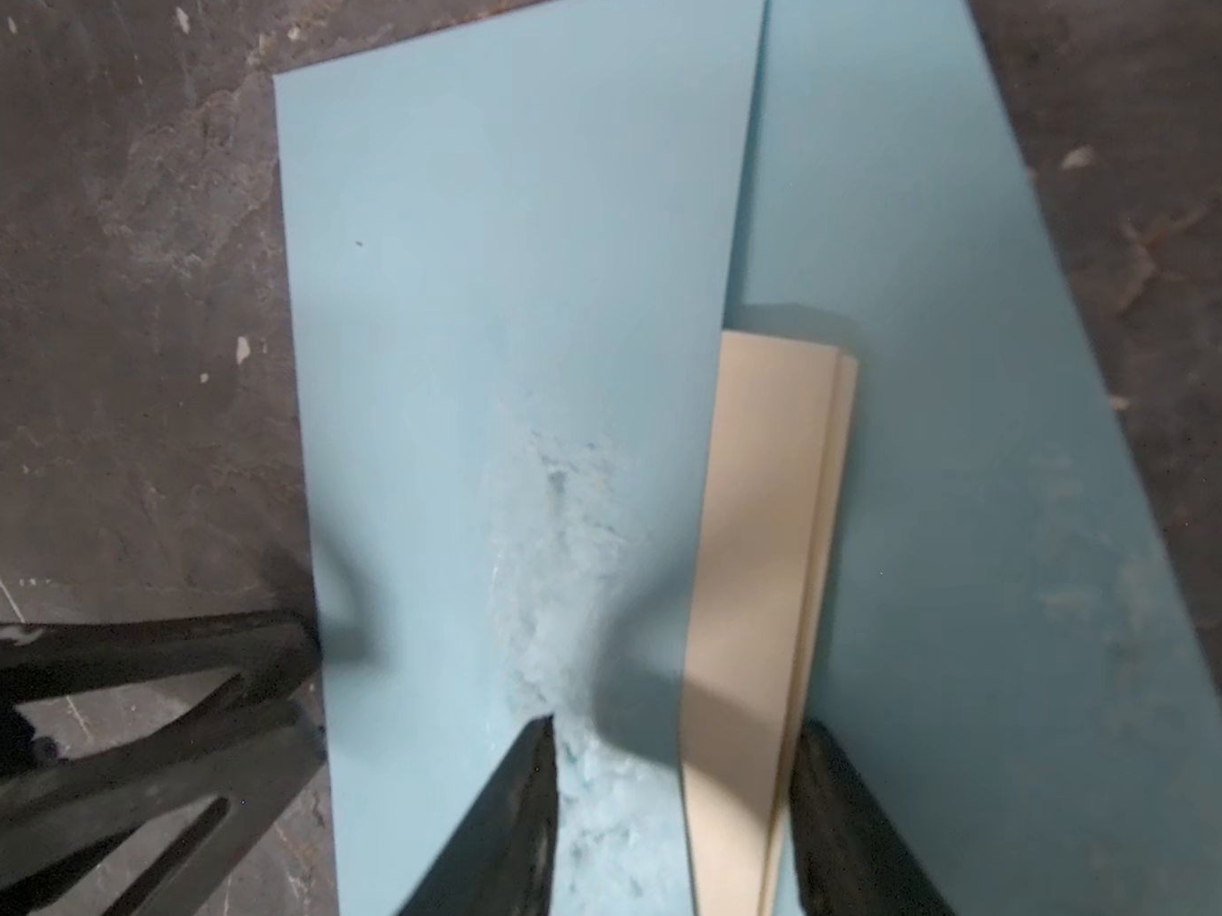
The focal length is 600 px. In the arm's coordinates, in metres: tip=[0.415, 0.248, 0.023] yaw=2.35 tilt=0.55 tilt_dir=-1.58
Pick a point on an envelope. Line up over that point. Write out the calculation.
Envelope: at (632, 166)
Going straight down, the gripper lands at: (683, 724)
Error right in the image ≈ -0.008 m
Error up in the image ≈ 0.086 m
Image right, in the arm's axes = (cos(yaw), sin(yaw)) = (cos(2.35), sin(2.35)) = (-0.703, 0.711)
Image up, in the arm's axes = (-sin(yaw), cos(yaw)) = (-0.711, -0.703)
Move = error right × image right + error up × image up = -0.008 × (-0.703, 0.711) + 0.086 × (-0.711, -0.703) = (-0.056, -0.066) m
New position = tip + move = (0.415, 0.248) + (-0.056, -0.066) = (0.359, 0.182) m
Distance to move = √((-0.056)² + (-0.066)²) = 0.087 m
Lined up to begin with (within 0.02 m)? 0.087 ≥ 0.02, so no
